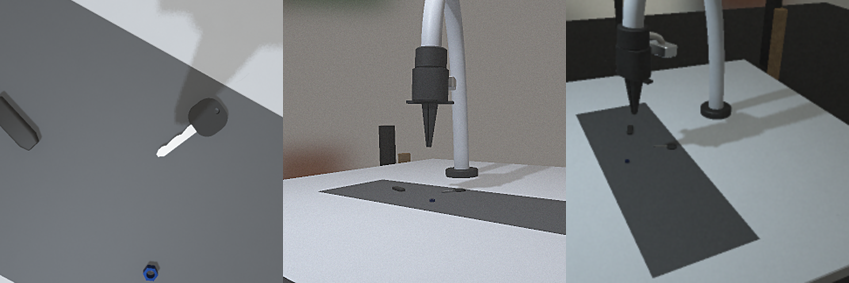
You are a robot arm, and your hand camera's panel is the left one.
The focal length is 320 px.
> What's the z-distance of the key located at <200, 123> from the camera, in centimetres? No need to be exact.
22 cm.
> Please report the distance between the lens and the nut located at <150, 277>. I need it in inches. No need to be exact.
About 9 in.
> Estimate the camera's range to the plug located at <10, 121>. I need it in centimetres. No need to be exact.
Estimated at 22 cm.
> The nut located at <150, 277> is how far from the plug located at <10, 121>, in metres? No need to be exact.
Looks like 0.15 m.
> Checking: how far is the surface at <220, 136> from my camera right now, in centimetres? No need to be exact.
About 22 cm from the camera.
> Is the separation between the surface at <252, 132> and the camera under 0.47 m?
Yes.
